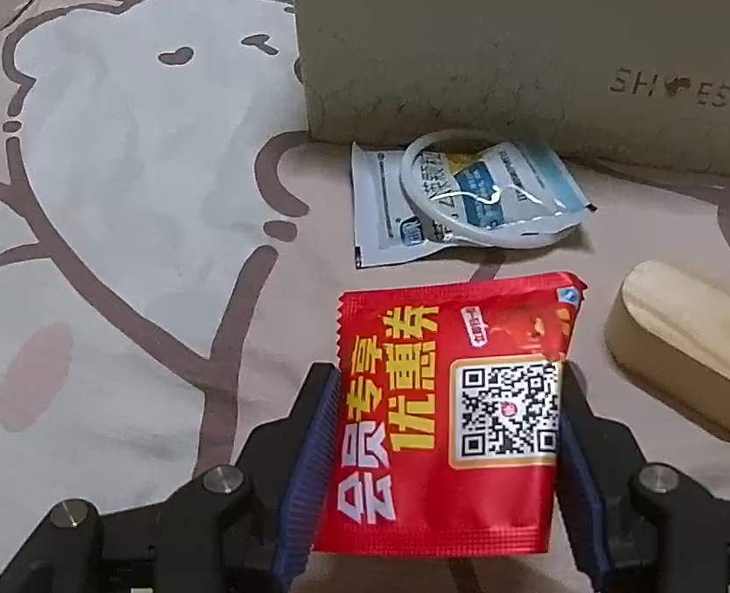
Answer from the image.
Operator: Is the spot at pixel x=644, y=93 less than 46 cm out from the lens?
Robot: Yes.
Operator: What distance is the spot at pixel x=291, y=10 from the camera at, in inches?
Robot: 14.4 in.
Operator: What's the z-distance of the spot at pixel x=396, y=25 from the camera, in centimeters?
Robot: 21.1 cm.
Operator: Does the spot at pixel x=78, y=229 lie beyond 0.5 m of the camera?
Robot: No.
